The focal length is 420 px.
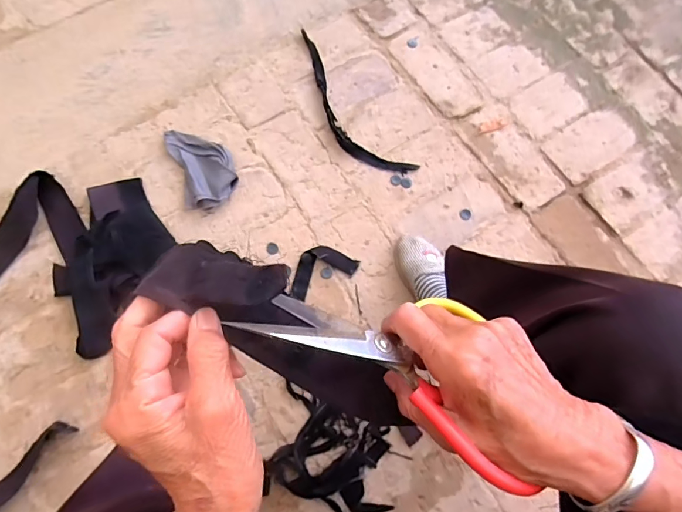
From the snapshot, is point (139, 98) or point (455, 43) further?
point (455, 43)

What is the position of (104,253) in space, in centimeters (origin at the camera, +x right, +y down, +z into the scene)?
(-41.0, -0.3, 70.2)

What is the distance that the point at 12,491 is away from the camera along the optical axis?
2.058 ft

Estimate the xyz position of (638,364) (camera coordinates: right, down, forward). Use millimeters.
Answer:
(207, 76, 304)

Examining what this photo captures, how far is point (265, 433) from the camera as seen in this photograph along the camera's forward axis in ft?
2.259

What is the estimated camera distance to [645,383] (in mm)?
302

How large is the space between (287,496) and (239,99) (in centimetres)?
74.3

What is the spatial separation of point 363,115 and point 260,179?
0.253m

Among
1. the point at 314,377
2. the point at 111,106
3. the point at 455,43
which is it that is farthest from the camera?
the point at 455,43

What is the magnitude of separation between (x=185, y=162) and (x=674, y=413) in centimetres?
77.7

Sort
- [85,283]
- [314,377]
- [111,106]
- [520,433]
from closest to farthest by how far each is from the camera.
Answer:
1. [520,433]
2. [314,377]
3. [85,283]
4. [111,106]

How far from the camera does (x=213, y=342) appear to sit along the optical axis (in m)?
0.224

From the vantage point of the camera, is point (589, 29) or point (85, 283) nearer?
point (85, 283)

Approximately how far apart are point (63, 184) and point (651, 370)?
2.978 ft

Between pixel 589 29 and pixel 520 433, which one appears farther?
pixel 589 29

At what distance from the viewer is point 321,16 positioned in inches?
36.84

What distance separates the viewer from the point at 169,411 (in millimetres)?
207

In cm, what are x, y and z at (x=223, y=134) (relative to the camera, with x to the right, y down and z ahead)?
(-23.9, -24.4, 82.9)

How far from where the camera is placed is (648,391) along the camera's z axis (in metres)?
0.301

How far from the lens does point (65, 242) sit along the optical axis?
745mm

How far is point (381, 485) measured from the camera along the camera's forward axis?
683 mm

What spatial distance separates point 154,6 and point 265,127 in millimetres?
397

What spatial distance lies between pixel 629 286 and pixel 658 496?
0.489ft
